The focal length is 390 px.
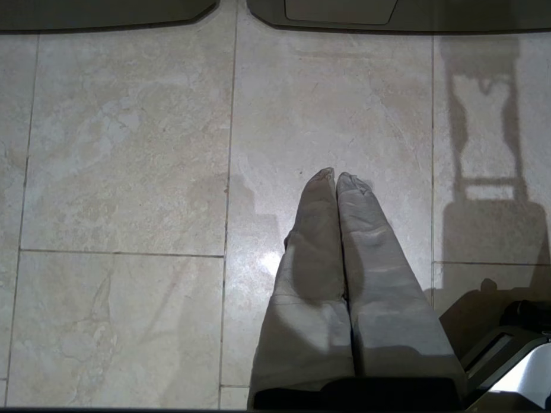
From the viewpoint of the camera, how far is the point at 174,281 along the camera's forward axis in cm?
64.1

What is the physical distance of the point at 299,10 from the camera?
0.591 metres

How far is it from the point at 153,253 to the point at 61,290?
16.1 cm

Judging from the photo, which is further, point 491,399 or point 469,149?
point 469,149

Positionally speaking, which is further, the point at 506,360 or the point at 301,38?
the point at 301,38

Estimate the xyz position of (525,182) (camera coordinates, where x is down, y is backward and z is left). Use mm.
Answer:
(-39, -614, -408)

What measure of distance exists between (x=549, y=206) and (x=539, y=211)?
0.018 meters

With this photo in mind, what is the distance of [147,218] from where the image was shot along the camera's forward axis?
25.62 inches

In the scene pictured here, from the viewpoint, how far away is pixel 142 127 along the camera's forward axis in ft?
2.173

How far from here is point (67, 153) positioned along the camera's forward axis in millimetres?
665

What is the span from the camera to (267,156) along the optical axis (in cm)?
64.6

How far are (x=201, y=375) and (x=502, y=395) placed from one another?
0.436 m

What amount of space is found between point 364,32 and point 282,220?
1.119 ft

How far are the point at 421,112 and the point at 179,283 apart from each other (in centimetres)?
48.4

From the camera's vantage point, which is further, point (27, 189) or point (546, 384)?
point (27, 189)

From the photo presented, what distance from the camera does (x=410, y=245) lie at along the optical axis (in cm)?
62.1

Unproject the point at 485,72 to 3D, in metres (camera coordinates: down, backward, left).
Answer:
(-0.224, -0.634, -0.351)

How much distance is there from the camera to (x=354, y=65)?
2.129 feet

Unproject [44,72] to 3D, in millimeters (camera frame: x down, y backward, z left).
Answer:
(-223, -677, 383)

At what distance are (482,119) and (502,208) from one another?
15.0 centimetres

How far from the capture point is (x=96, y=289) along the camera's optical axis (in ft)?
2.129
